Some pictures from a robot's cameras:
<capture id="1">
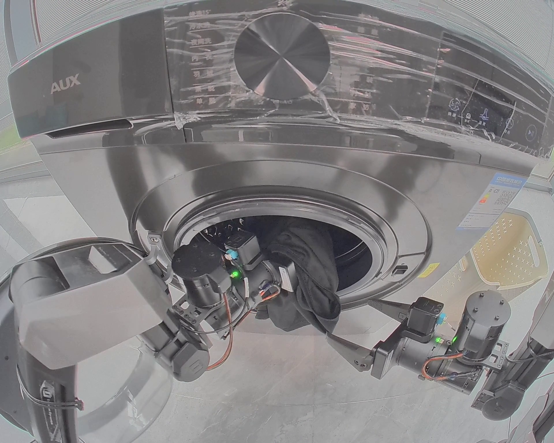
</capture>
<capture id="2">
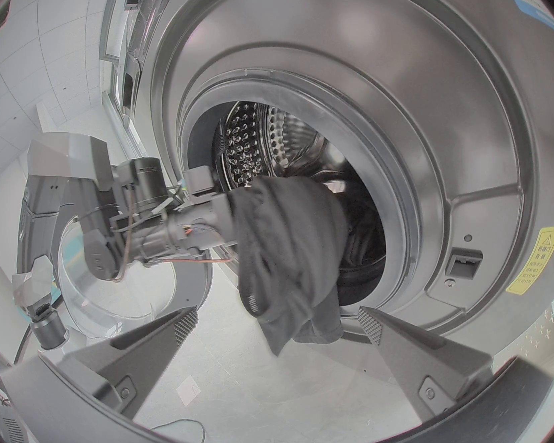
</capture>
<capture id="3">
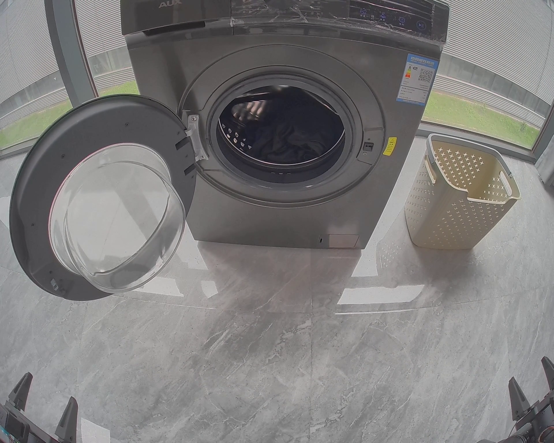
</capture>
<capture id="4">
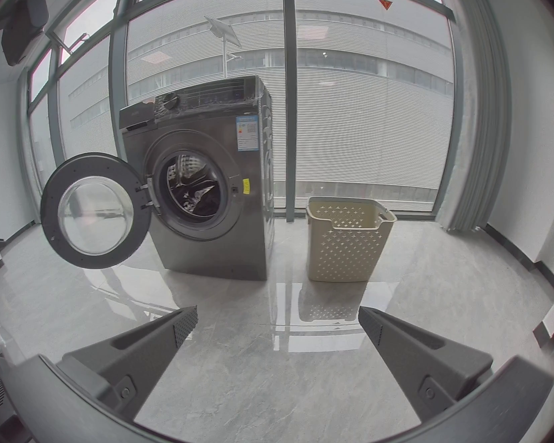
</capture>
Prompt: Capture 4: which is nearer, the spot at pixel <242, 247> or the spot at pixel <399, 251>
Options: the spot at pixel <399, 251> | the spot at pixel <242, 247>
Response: the spot at pixel <242, 247>

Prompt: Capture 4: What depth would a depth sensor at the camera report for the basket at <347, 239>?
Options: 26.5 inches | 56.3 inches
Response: 26.5 inches

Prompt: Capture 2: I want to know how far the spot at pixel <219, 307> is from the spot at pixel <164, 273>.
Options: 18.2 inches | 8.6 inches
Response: 18.2 inches

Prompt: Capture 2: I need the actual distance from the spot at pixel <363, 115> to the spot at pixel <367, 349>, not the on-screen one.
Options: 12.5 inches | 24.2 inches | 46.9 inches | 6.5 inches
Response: 12.5 inches

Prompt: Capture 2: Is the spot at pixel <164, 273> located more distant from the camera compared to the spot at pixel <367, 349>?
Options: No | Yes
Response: Yes

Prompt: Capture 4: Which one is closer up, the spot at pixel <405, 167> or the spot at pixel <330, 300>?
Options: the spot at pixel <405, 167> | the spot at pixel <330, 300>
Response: the spot at pixel <330, 300>

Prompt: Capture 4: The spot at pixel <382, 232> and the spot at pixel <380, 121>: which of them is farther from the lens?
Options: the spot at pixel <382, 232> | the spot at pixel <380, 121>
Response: the spot at pixel <380, 121>

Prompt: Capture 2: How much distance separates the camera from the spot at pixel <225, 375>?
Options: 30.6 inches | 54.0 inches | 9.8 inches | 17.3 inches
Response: 17.3 inches

